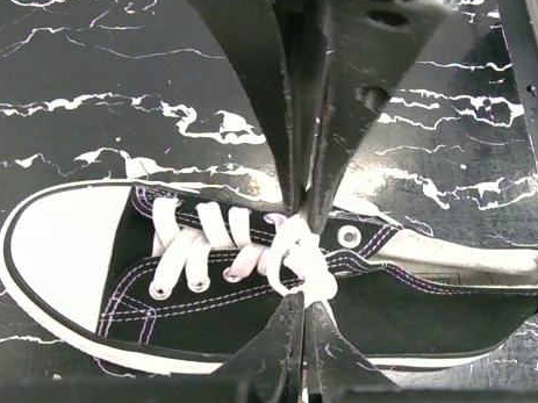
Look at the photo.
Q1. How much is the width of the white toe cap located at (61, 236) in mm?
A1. 47 mm

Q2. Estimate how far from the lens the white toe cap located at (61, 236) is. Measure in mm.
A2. 199 mm

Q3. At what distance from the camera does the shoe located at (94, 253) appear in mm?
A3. 198 mm

